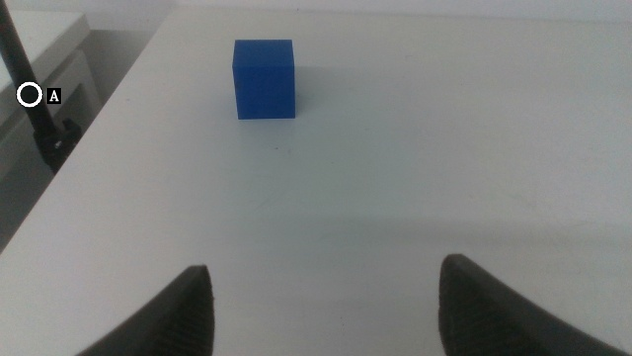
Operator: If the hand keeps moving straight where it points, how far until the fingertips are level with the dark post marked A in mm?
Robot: 335
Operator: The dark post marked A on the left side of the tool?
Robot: yep
